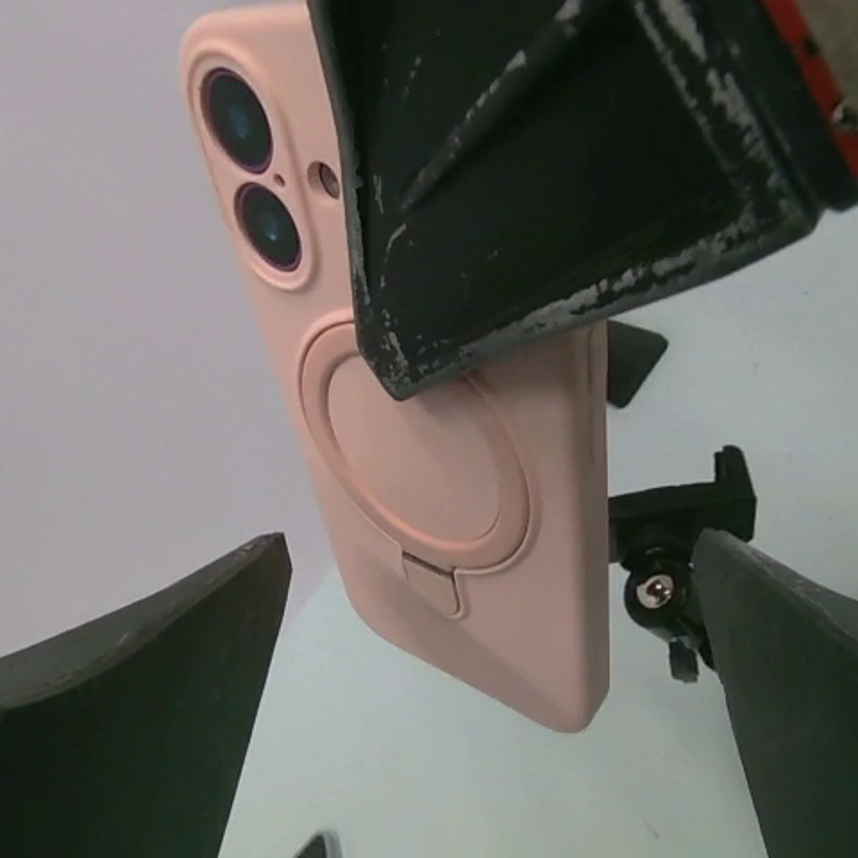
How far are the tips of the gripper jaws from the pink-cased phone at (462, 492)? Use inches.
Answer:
0.8
